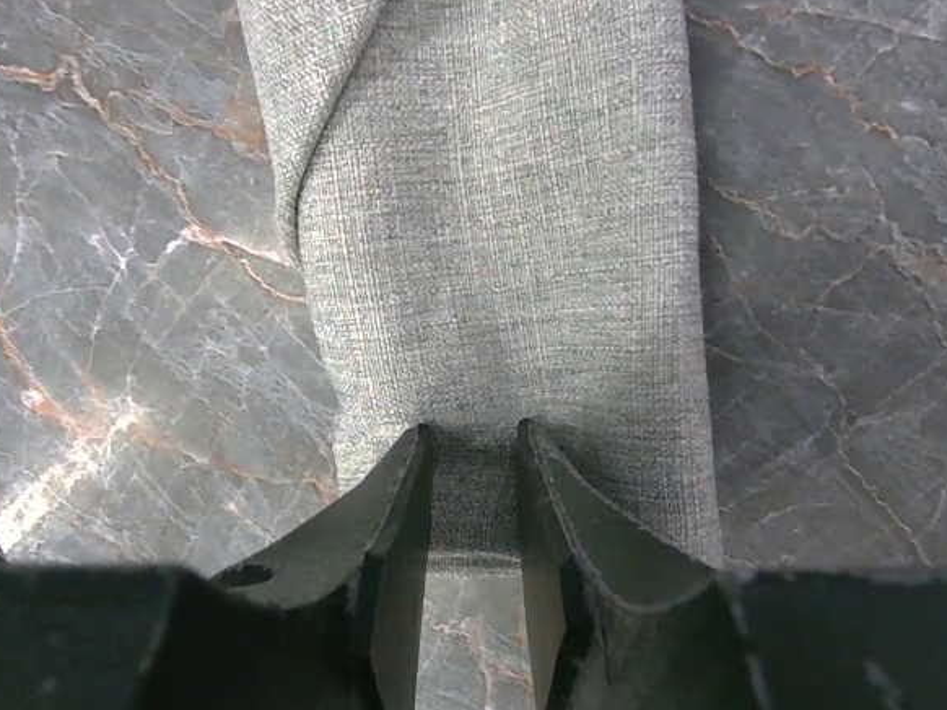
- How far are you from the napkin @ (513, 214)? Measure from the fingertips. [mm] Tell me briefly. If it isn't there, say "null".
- Something like 48 millimeters.
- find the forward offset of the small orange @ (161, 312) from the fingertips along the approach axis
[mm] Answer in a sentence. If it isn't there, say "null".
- null
